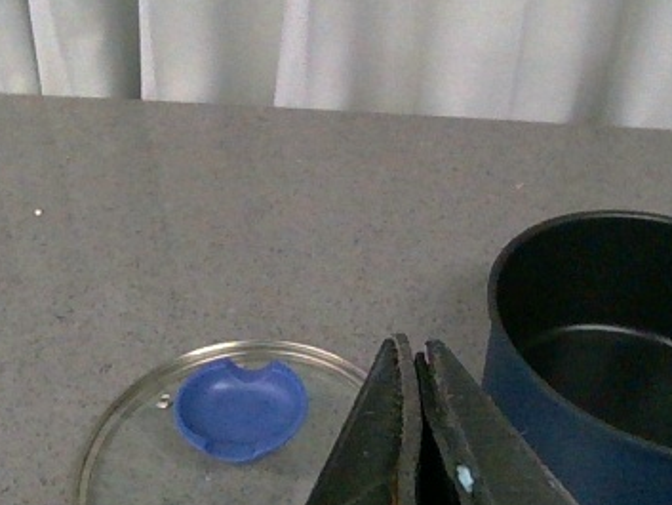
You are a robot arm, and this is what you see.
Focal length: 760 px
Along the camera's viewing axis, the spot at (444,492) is 8.2 cm out.
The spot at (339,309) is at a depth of 48.0 cm.
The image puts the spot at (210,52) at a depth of 68.1 cm.
